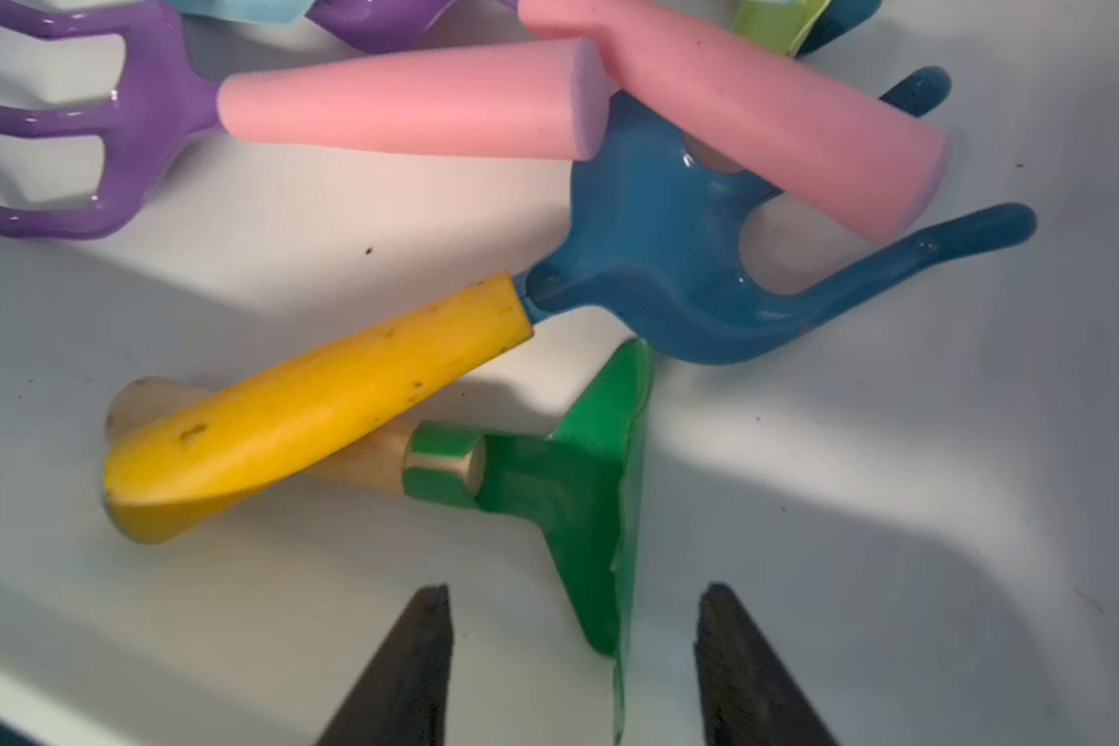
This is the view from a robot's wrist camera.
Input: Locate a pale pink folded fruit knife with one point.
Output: not in view
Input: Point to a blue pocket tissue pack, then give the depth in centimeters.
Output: can't see any blue pocket tissue pack
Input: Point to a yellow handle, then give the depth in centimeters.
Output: 329,400, 13.1 cm
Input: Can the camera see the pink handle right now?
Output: yes
